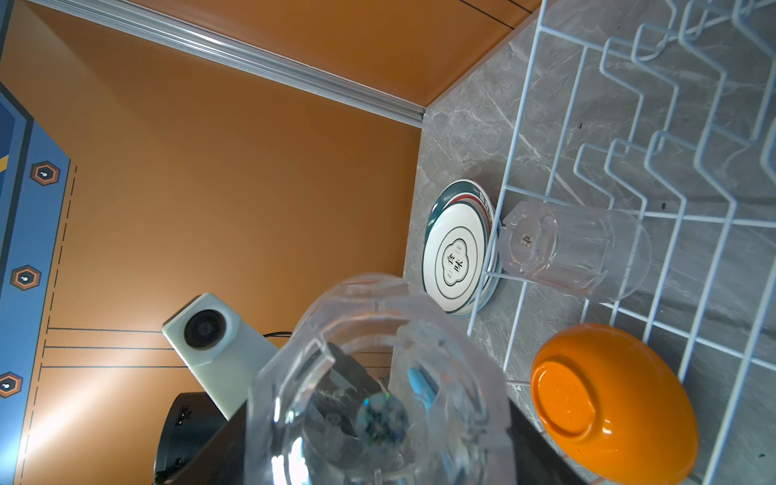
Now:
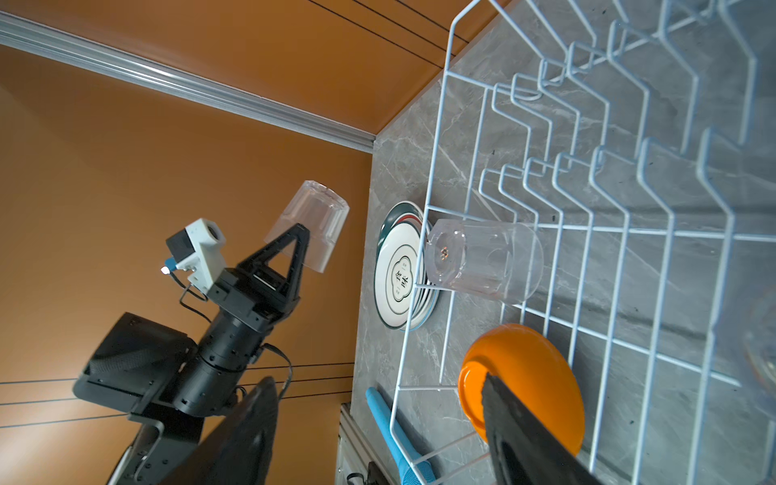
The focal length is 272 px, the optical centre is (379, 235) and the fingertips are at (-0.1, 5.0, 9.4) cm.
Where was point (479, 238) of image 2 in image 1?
[566, 224]
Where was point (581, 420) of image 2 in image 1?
[692, 444]
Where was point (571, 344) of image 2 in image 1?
[684, 357]
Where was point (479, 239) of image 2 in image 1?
[566, 225]
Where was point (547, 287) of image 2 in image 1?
[651, 287]
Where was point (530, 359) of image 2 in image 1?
[626, 367]
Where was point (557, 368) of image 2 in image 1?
[661, 381]
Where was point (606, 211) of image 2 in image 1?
[748, 201]
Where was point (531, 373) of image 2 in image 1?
[632, 384]
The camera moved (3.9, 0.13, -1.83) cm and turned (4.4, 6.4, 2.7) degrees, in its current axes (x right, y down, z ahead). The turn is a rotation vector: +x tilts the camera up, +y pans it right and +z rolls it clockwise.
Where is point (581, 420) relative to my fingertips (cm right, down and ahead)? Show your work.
In image 1: (692, 444)
Lens distortion: small
With the camera's turn undone = (692, 444) rotated by (-4.4, -6.4, -2.7) degrees = (653, 438)
Shift in x = 653 - 581 = 72 px
Pixels from centre = 653 - 379 = 274 px
Depth = (focal length * move right - pixels from centre * move ahead) / shift = (272 * 3.9 - 274 * (-1.83)) / 72 = (1060.8 - (-501.42)) / 72 = 1562.22 / 72 = 21.7 cm
Right of the camera ≈ 16.2 cm
Down from the camera ≈ 13.9 cm
From the fingertips = (right, down, depth) - fingertips = (16.2, 13.9, 21.7) - (-0.1, 5.0, 9.4) = (16.3, 8.9, 12.3) cm
Is that point where the fingertips would close? no
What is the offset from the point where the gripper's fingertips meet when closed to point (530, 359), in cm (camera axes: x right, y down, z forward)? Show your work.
In image 1: (626, 367)
Lens distortion: small
With the camera's turn undone = (626, 367) rotated by (-4.4, -6.4, -2.7) degrees = (589, 370)
Shift in x = 589 - 530 = 59 px
Pixels from centre = 589 - 379 = 210 px
Depth = (focal length * move right - pixels from centre * move ahead) / shift = (272 * 3.9 - 210 * (-1.83)) / 59 = (1060.8 - (-384.3)) / 59 = 1445.1 / 59 = 24.5 cm
Right of the camera ≈ 13.7 cm
Down from the camera ≈ 10.5 cm
From the fingertips = (right, down, depth) - fingertips = (13.7, 10.5, 24.5) - (-0.1, 5.0, 9.4) = (13.8, 5.5, 15.1) cm
Is that point where the fingertips would close? no
